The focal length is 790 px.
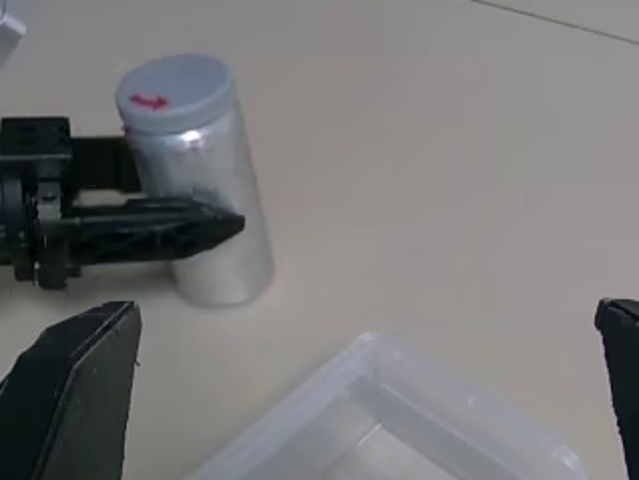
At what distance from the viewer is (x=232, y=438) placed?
0.332 meters

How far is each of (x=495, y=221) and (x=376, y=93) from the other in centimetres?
15.8

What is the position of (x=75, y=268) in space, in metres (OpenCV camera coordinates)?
(-0.108, 0.013, 0.352)

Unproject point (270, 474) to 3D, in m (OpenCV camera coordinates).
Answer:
(-0.019, 0.090, 0.304)

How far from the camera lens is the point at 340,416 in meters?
0.325

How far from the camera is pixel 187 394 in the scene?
0.355 m

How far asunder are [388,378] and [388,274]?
0.082 meters

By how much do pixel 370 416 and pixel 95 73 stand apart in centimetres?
40.6

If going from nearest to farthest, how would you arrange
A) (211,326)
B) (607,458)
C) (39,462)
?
(39,462) → (607,458) → (211,326)

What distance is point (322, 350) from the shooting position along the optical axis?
36.5cm

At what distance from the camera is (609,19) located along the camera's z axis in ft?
1.917

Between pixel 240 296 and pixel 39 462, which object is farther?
pixel 240 296

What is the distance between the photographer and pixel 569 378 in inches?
13.17

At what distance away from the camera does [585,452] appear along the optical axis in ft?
1.005

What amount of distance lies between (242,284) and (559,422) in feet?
0.531

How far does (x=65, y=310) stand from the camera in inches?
16.20

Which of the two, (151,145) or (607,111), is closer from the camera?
(151,145)

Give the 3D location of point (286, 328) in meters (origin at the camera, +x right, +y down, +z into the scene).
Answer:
(-0.016, 0.042, 0.379)

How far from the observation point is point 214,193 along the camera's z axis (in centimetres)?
36.7

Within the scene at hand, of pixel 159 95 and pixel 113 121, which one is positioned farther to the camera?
pixel 113 121

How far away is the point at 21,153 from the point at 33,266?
49 mm

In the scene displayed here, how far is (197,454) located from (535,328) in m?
0.158

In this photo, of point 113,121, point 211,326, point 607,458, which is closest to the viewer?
point 607,458
